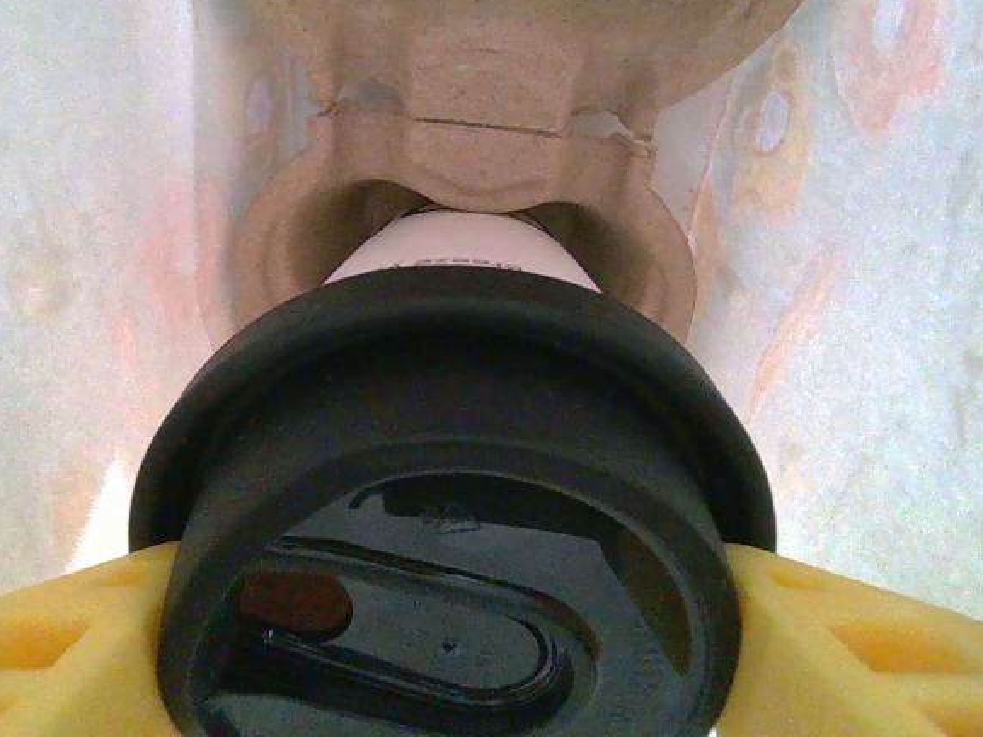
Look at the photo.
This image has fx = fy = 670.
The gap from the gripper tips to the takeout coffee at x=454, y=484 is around 2.8 centimetres.
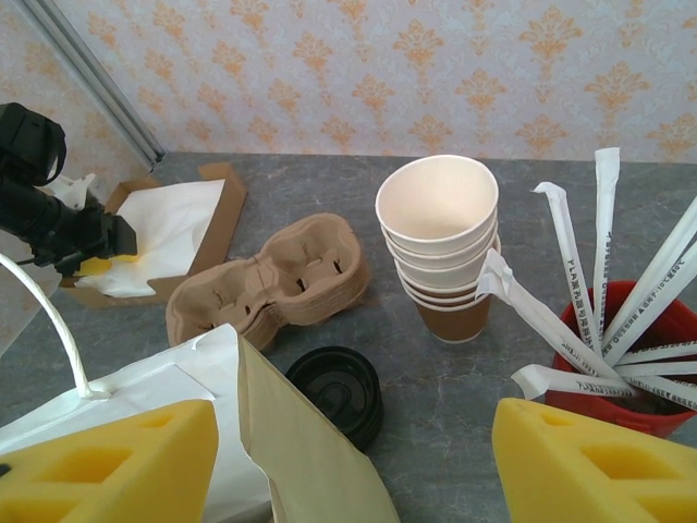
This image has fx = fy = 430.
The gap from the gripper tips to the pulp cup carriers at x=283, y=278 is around 36.1 centimetres.
